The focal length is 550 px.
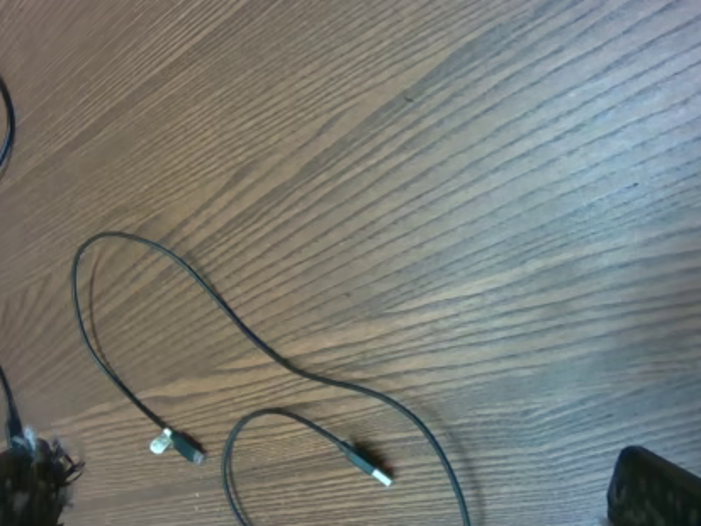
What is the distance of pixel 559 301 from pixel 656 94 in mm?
106

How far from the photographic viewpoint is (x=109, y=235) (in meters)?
0.429

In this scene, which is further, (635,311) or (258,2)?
(258,2)

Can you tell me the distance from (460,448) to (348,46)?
240 mm

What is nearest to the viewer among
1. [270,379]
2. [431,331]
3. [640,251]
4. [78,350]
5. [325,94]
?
[640,251]

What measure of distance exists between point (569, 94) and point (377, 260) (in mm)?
133

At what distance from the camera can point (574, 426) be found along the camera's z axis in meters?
0.278

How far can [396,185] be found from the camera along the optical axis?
31.5 cm

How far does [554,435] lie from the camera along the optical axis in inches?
11.15

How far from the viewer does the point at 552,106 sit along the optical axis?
27.4 centimetres

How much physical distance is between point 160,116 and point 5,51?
0.199 metres

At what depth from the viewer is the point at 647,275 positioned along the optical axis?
259 millimetres

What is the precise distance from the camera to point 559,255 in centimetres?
27.7

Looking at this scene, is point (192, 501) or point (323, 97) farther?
point (192, 501)

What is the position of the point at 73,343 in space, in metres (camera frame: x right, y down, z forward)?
(-0.233, 0.068, 0.458)

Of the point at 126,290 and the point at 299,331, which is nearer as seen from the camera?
the point at 299,331

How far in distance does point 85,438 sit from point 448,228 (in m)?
0.360

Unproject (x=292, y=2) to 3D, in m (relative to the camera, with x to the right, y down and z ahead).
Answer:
(-0.036, -0.160, 0.340)

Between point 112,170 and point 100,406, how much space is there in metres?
0.192

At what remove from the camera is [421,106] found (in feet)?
1.002

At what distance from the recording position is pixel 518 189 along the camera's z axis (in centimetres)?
28.4

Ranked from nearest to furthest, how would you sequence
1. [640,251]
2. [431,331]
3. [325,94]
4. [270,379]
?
1. [640,251]
2. [431,331]
3. [325,94]
4. [270,379]

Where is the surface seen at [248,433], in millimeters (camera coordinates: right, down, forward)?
(-70, 117, 376)
